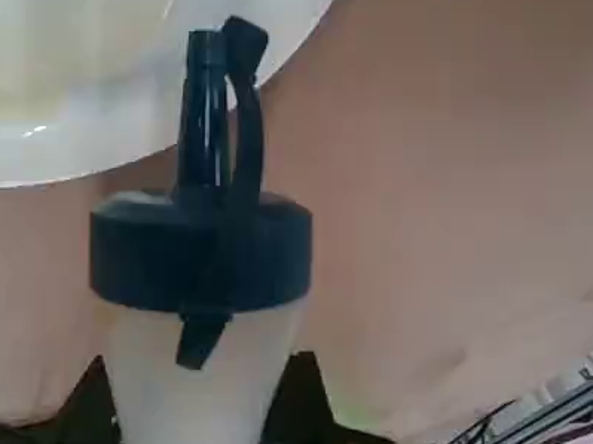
Between the point at [54, 43] and the point at [350, 20], which is at greater depth?
=> point at [350, 20]
Between the point at [303, 119] and the point at [399, 363], which is at greater depth?
=> point at [399, 363]
Between the point at [24, 189] and the point at [152, 97], which is at greater depth?
=> point at [24, 189]
what is distance between the point at [303, 119] and the point at [54, 43]
Report lengths in cm. No need to be exact. Just the number.
=> 11
Could you estimate how far the point at [562, 171] is from the camera? Report lengths in cm. No need to be exact. Just the number.
=> 36
Please determine how far apart the point at [562, 171] and the point at [350, 20] are. Report lengths in cm. No need to be exact. Just the number.
=> 22
